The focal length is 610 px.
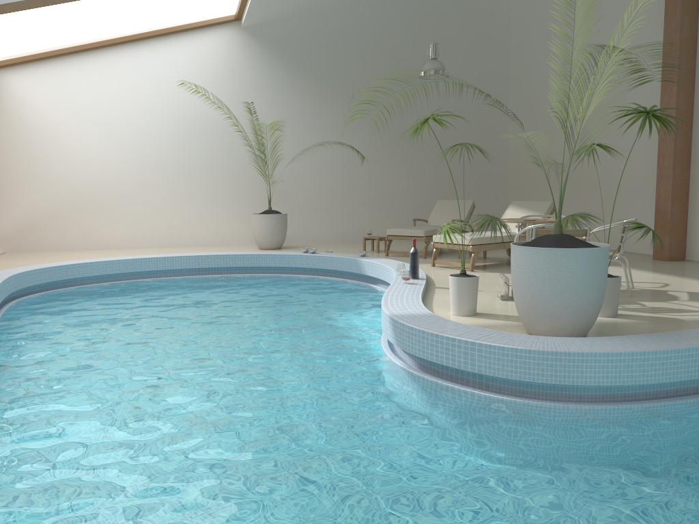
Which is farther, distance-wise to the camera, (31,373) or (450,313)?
(450,313)

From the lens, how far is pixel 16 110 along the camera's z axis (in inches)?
418

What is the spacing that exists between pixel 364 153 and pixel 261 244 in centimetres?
303

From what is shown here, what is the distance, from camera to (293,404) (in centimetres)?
369

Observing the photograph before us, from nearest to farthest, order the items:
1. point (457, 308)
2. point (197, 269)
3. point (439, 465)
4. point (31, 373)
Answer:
point (439, 465) → point (31, 373) → point (457, 308) → point (197, 269)

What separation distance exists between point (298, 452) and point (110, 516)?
921 millimetres

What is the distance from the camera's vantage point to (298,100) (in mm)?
11888

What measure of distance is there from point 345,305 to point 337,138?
6.06 meters

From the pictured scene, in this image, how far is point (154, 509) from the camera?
8.13 feet

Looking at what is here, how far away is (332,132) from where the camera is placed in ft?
39.8

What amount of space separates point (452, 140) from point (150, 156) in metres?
6.11

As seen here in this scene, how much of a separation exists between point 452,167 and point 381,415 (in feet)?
32.9

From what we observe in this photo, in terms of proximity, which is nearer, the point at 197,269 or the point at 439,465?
the point at 439,465

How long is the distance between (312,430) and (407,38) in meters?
10.7

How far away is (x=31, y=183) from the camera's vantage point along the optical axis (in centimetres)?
1081

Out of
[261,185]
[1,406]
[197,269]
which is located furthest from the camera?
[261,185]

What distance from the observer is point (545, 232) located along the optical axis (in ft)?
17.8

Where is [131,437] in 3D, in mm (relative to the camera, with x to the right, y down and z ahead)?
(-1156, 932, 3208)

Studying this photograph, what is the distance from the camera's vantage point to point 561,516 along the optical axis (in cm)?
239

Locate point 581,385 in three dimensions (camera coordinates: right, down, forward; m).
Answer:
(1.41, 0.75, 3.68)

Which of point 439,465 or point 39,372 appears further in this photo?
point 39,372

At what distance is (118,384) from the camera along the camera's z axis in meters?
4.11

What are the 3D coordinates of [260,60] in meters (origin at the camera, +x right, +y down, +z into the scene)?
(-1.71, -3.87, 11.61)
